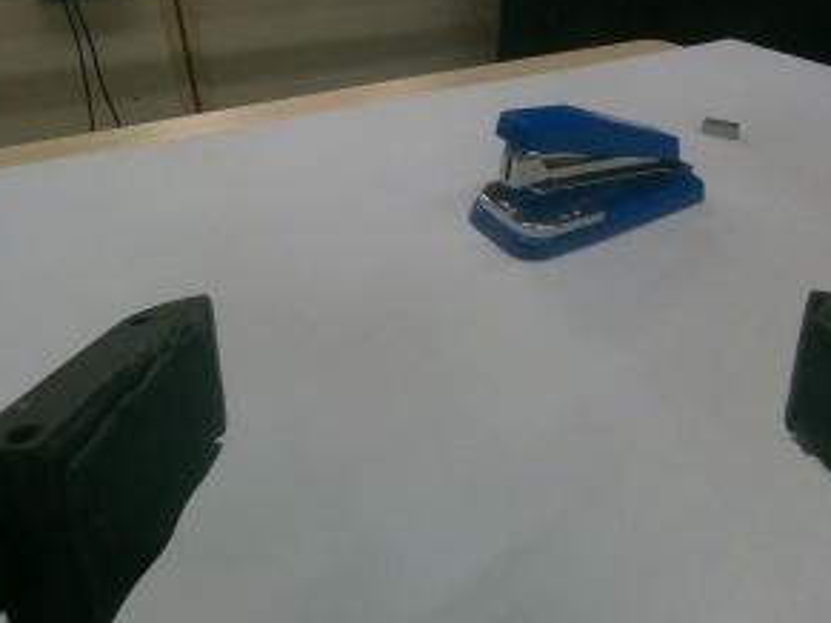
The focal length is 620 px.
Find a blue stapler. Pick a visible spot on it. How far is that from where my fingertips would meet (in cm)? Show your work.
Where the fingertips would meet: at (495, 321), depth ≈ 11.4 cm
Blue stapler: at (595, 175), depth ≈ 31.8 cm
Forward = object depth - fingertip depth = 31.8 - 11.4 = 20.4 cm
Right of the fingertips ≈ 6.8 cm
Down from the fingertips ≈ -6.1 cm
Total distance = sqrt(forward^2 + right^2 + down^2) = sqrt(20.4^2 + 6.8^2 + (-6.1)^2) = 22.4 cm
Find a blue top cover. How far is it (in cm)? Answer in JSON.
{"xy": [558, 130], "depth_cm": 28.6}
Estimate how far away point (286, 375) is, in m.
0.231
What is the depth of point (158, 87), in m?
1.378
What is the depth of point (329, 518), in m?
0.184
